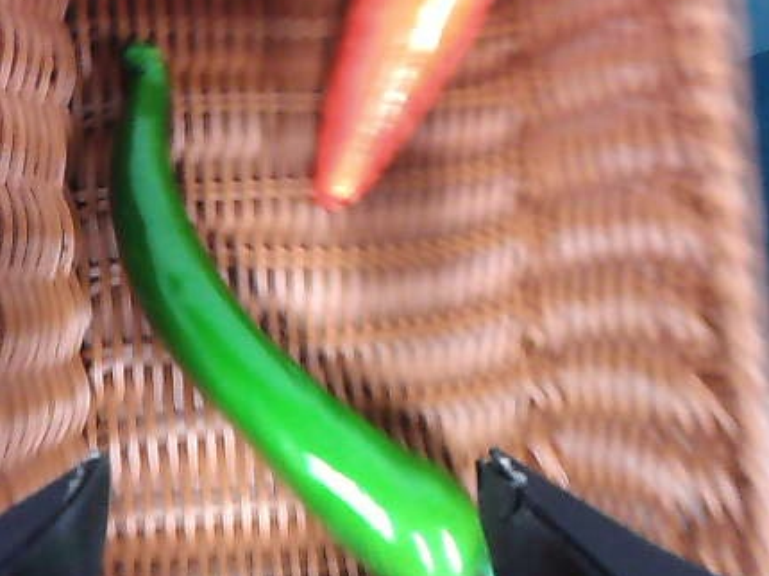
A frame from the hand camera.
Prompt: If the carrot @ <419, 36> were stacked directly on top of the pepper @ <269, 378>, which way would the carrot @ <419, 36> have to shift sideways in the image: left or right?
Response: left

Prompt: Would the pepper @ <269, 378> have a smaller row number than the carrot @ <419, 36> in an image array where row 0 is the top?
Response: no

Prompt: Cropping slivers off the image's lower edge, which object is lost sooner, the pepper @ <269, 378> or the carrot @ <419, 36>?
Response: the pepper

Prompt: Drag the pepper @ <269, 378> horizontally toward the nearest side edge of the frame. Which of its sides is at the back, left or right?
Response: right

